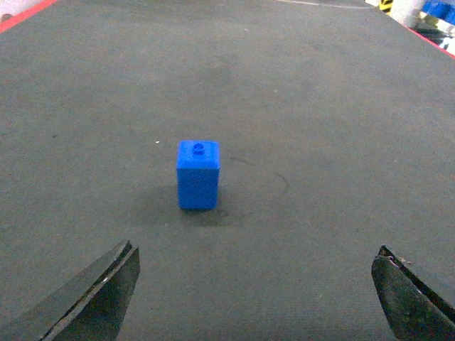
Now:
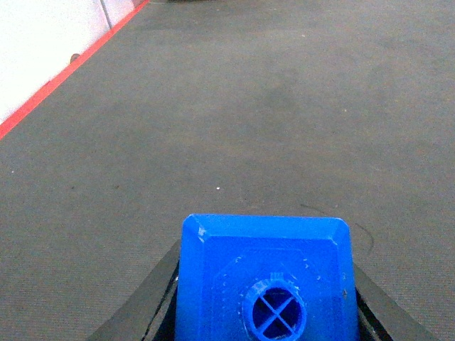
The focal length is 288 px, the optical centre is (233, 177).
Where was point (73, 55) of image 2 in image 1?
[5, 14]
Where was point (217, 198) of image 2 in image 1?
[155, 150]
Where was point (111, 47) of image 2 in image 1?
[51, 13]
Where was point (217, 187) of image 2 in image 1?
[157, 141]
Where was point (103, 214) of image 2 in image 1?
[38, 158]
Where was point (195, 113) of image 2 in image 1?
[139, 81]
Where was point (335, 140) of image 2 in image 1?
[265, 112]
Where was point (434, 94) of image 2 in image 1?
[347, 86]
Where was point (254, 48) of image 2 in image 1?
[200, 34]
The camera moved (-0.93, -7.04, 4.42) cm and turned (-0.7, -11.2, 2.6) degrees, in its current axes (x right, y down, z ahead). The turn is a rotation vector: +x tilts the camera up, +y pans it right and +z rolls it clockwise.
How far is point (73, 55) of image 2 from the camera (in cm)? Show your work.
Same point in image 1: (5, 14)
Lens distortion: small
Corrected for the turn = (5, 14) rotated by (0.7, 11.2, -2.6) degrees = (78, 38)
Shift in y = 38 − 55 = -17 px
Pixels from centre = 38 − 177 = -139 px
Depth = (focal length × move down − pixels from centre × move ahead) / shift = (288 × (-7.04) − (-139) × 4.42) / (-17) = (-2027.52 − (-614.38)) / (-17) = -1413.14 / (-17) = 83.1 cm
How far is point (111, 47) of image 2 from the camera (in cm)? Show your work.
Same point in image 1: (51, 13)
Lens distortion: small
Corrected for the turn = (51, 13) rotated by (0.7, 11.2, -2.6) degrees = (115, 31)
Shift in y = 31 − 47 = -16 px
Pixels from centre = 31 − 177 = -146 px
Depth = (focal length × move down − pixels from centre × move ahead) / shift = (288 × (-7.04) − (-146) × 4.42) / (-16) = (-2027.52 − (-645.32)) / (-16) = -1382.2 / (-16) = 86.4 cm
